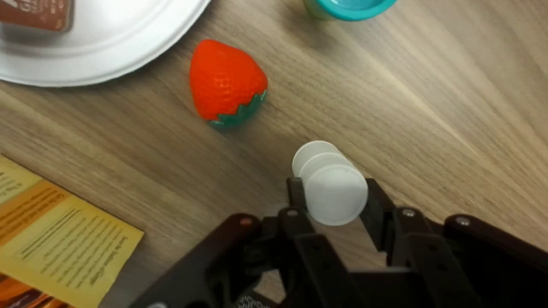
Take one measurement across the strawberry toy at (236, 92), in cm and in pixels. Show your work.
Real size ≈ 4.3 cm
Edge pixels: (189, 74), (262, 102)
Apparent size = √((262 − 189)² + (102 − 74)²) = 78 px
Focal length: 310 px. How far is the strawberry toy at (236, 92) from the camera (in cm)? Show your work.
Distance = focal length × real size / apparent size = 310 × 4.3 / 78 = 17.1 cm
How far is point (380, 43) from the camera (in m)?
0.21
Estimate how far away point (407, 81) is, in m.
0.21
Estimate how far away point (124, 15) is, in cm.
18.9
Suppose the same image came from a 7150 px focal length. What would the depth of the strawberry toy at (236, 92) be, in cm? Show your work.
Distance = focal length × real size / apparent size = 7150 × 4.3 / 78 = 394.2 cm
